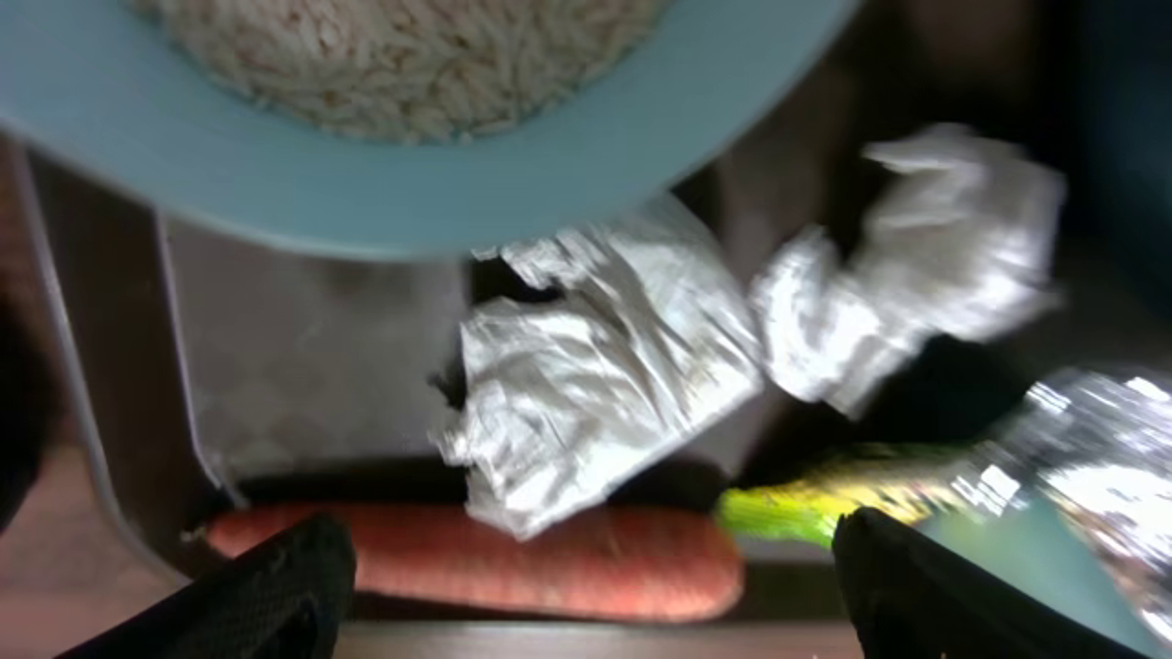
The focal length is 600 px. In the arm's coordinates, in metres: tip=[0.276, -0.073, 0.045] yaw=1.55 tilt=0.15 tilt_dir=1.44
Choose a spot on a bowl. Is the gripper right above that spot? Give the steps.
Bowl: pixel (107, 97)
Going straight down, the gripper lands at: (565, 432)
Offset right in the image: about -0.055 m
Offset up in the image: about 0.066 m
Image right, in the arm's axes = (cos(yaw), sin(yaw)) = (cos(1.55), sin(1.55)) = (0.021, 1.000)
Image up, in the arm's axes = (-sin(yaw), cos(yaw)) = (-1.000, 0.021)
Move = offset right * image right + offset up * image up = -0.055 * (0.021, 1.000) + 0.066 * (-1.000, 0.021) = (-0.067, -0.054) m
New position = tip + move = (0.276, -0.073) + (-0.067, -0.054) = (0.209, -0.127) m
Length of the move = sqrt((-0.067)^2 + (-0.054)^2) = 0.086 m
Lined up (within 0.02 m)? 0.086 >= 0.02, so no
